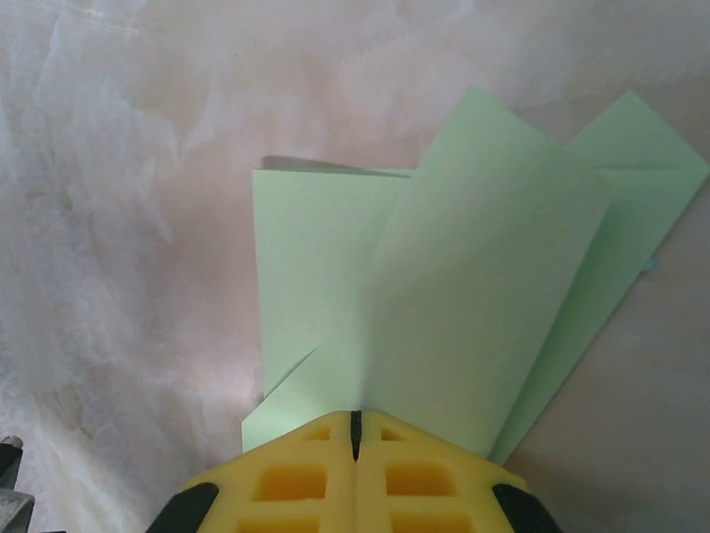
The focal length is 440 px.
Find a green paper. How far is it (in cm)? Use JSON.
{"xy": [494, 222], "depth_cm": 6.9}
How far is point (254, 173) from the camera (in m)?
0.101
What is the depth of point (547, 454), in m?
0.072
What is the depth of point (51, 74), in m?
0.157
